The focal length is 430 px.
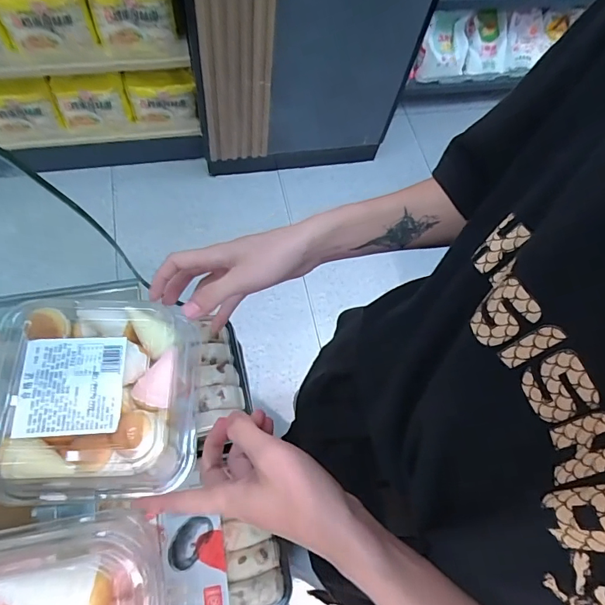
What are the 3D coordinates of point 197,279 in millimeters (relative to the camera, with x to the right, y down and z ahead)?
(-103, -23, 416)

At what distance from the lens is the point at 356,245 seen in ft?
1.244

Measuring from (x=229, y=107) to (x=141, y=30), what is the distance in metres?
0.301

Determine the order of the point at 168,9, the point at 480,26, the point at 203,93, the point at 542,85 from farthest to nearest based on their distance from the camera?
the point at 480,26 → the point at 203,93 → the point at 168,9 → the point at 542,85

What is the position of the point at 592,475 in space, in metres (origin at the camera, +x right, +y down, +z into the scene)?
(0.120, 0.072, 0.183)

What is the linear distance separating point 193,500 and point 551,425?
21.8 cm

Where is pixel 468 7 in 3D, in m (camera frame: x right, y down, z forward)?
(0.552, -0.984, 1.444)

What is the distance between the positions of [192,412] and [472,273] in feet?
1.077

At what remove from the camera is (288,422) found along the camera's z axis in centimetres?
121.0

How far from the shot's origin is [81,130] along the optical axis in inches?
53.58

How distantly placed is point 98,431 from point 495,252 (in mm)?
290

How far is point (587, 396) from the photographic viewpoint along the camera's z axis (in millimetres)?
197

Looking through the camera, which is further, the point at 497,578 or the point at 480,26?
the point at 480,26

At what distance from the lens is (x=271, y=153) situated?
1502mm

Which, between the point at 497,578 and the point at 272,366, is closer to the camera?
the point at 497,578

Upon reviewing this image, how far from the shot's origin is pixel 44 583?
0.204 metres

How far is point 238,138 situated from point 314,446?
123.6 centimetres

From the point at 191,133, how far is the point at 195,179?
5.98 inches

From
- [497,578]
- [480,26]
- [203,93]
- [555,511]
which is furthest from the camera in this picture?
[480,26]

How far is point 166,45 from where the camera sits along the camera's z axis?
120.2 centimetres

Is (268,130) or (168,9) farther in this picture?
(268,130)

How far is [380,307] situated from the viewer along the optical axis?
38.4 cm

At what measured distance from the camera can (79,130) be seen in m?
1.358
